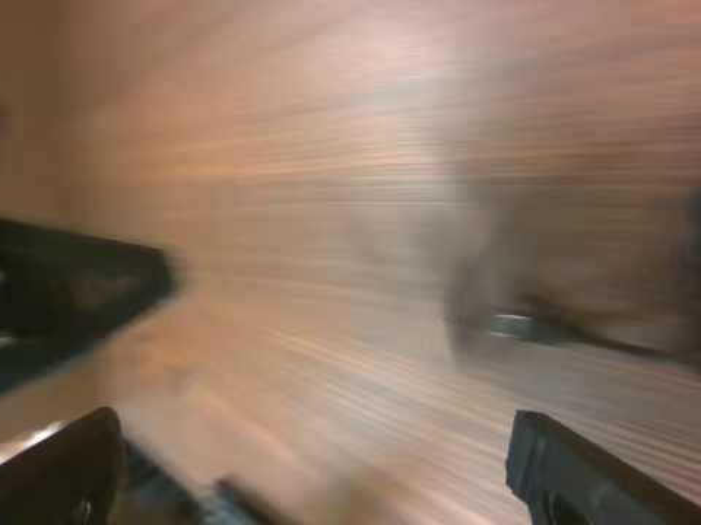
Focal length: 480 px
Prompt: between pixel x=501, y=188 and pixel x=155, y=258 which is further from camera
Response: pixel x=501, y=188

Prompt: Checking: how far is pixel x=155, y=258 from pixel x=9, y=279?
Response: 4.7 cm

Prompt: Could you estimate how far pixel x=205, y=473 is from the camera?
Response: 60.0 cm

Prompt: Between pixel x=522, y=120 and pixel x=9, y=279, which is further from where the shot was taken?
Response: pixel x=522, y=120

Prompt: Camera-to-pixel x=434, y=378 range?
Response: 32.4 cm

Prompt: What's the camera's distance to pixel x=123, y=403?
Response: 77.5 cm

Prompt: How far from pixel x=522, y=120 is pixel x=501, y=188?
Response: 3.8 cm

